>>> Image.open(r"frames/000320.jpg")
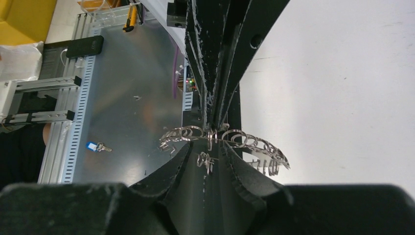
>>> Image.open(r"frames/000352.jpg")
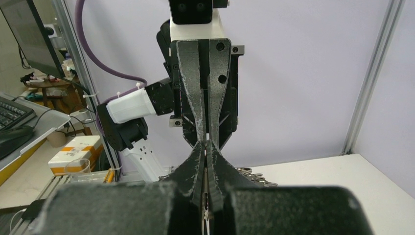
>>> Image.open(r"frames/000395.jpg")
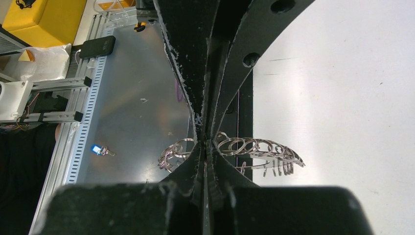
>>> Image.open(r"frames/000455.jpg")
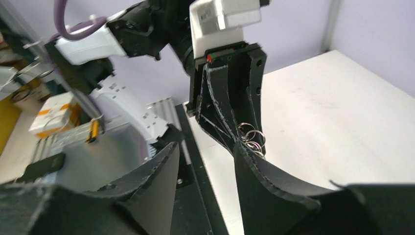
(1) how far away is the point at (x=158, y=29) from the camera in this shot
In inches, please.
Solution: 11.6 inches.
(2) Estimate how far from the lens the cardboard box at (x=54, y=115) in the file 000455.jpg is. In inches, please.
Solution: 46.5 inches.
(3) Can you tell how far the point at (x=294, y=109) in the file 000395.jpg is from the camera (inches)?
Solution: 19.1 inches.
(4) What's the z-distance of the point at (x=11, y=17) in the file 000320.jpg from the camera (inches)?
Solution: 69.4 inches.
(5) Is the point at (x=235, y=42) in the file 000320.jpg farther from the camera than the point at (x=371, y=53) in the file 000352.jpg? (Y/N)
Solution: N.
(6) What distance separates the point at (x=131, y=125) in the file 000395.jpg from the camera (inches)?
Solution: 23.8 inches.
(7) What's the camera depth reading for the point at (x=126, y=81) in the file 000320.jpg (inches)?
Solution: 27.1 inches.
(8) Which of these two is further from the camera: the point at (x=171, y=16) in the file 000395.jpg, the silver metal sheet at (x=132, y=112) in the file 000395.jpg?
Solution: The silver metal sheet at (x=132, y=112) in the file 000395.jpg.
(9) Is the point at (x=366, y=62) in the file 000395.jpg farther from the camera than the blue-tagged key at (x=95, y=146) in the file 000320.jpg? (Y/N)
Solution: N.
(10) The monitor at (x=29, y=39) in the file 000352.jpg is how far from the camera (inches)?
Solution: 22.1 inches.
